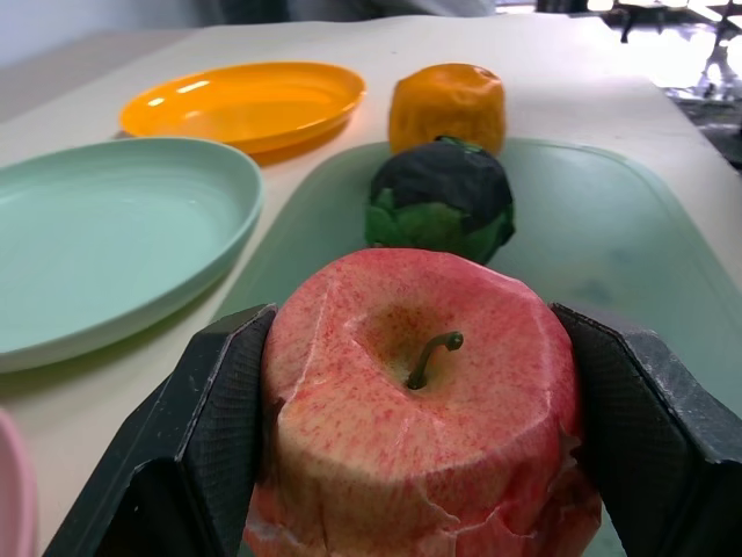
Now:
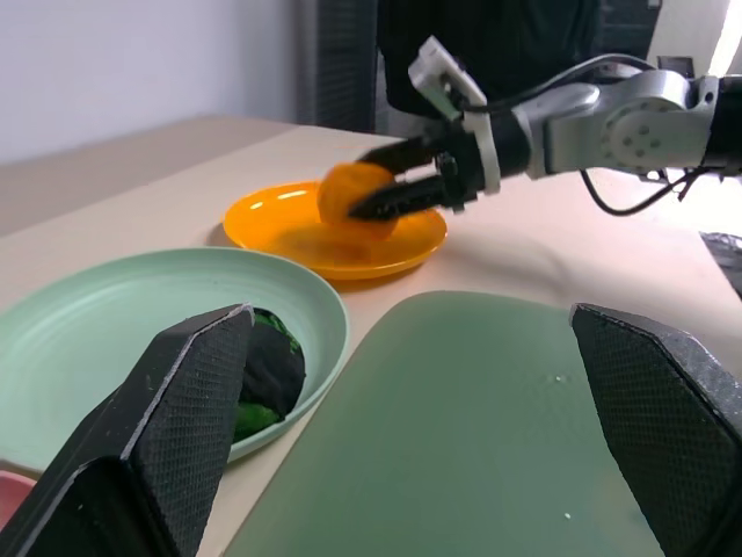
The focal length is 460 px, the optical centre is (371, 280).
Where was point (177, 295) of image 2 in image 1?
[80, 198]
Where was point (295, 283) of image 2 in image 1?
[205, 160]
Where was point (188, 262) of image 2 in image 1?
[84, 163]
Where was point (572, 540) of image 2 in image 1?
hidden
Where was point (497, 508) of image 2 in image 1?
hidden
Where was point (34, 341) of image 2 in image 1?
out of view
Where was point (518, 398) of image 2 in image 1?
hidden
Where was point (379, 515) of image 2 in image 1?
hidden
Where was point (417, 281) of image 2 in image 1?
[342, 140]
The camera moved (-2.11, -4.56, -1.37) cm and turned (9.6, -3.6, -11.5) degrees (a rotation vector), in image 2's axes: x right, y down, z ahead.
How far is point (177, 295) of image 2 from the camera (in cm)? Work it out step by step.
Same point in image 1: (80, 198)
Lens distortion: small
Without the rotation = (80, 198) rotated by (-9.6, 3.6, 11.5) degrees = (138, 227)
Shift in y = 227 - 295 = -68 px
Pixels from centre = 227 - 280 = -53 px
Depth = (focal length * move down - pixels from centre * move ahead) / shift = (460 * (-4.56) - (-53) * (-1.37)) / (-68) = (-2097.6 - 72.61) / (-68) = -2170.21 / (-68) = 31.9 cm
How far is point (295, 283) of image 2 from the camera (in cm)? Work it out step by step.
Same point in image 1: (205, 160)
Lens distortion: small
Without the rotation = (205, 160) rotated by (-9.6, 3.6, 11.5) degrees = (260, 215)
Shift in y = 215 - 283 = -68 px
Pixels from centre = 215 - 280 = -65 px
Depth = (focal length * move down - pixels from centre * move ahead) / shift = (460 * (-4.56) - (-65) * (-1.37)) / (-68) = (-2097.6 - 89.05) / (-68) = -2186.65 / (-68) = 32.2 cm
